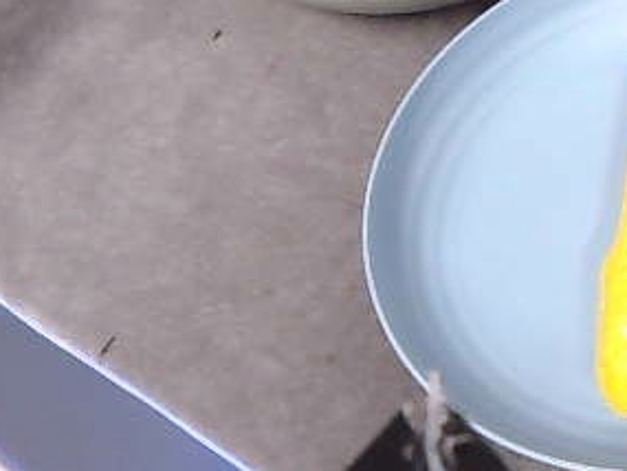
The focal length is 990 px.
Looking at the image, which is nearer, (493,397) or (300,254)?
(493,397)

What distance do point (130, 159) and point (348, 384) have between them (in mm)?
166

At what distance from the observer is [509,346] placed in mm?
325

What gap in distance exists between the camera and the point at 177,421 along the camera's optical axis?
0.379m

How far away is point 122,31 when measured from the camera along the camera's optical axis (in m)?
0.507

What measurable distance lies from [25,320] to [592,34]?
10.30 inches

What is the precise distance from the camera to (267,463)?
351mm

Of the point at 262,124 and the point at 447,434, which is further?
the point at 262,124

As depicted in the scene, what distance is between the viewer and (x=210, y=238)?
0.414 metres

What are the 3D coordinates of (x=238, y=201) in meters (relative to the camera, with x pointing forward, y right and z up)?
(0.417, -0.031, 0.014)

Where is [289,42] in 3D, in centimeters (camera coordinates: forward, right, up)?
(45.1, -1.1, 8.7)

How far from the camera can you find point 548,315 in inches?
12.75

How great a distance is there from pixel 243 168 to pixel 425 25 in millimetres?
99

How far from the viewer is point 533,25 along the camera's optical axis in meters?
0.370

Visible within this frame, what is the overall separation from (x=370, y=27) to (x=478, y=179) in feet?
0.348

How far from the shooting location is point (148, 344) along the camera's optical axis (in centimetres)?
40.0

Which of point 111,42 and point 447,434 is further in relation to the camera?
point 111,42
